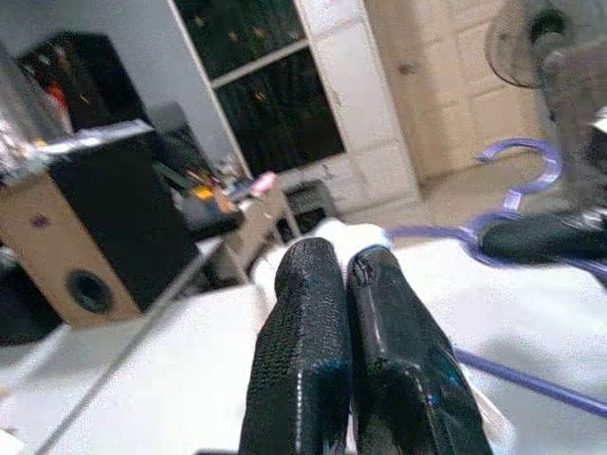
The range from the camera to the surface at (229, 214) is 114 cm.
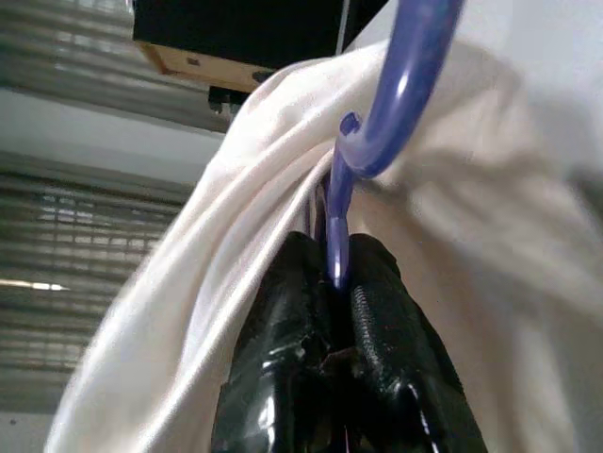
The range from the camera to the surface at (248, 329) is 7 cm.
